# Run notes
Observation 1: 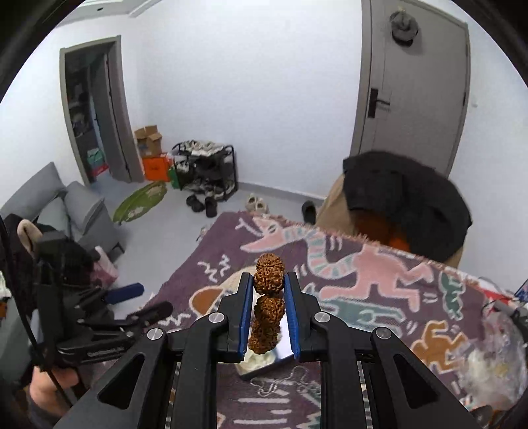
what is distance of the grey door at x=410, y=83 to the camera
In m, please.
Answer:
0.88 m
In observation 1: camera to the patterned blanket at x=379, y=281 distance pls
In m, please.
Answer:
0.38 m
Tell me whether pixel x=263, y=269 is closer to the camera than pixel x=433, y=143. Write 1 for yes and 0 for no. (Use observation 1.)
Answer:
1
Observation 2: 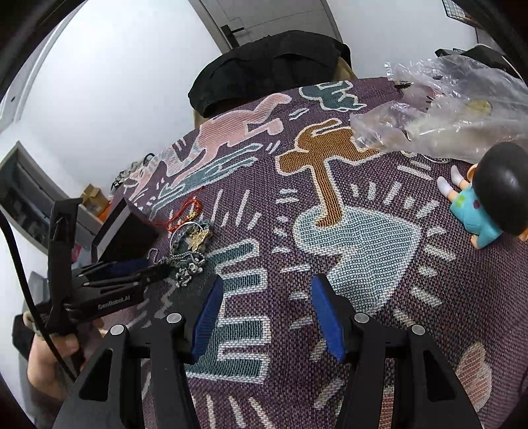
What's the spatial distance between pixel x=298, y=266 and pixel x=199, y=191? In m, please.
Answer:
0.20 m
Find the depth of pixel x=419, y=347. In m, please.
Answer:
0.05 m
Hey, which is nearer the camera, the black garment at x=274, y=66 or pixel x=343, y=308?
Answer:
pixel x=343, y=308
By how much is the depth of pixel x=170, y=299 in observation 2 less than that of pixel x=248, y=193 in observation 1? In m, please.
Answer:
1.81 m
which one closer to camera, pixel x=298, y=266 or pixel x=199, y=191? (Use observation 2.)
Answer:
pixel x=298, y=266
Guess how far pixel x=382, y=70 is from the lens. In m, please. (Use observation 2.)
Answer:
0.77 m
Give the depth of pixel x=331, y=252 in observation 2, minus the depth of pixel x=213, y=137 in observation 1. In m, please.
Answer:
-1.62 m
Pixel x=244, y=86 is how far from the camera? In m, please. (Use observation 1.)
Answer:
1.37 m
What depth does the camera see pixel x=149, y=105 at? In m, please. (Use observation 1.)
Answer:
1.74 m
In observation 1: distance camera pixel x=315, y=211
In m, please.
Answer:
1.79 m
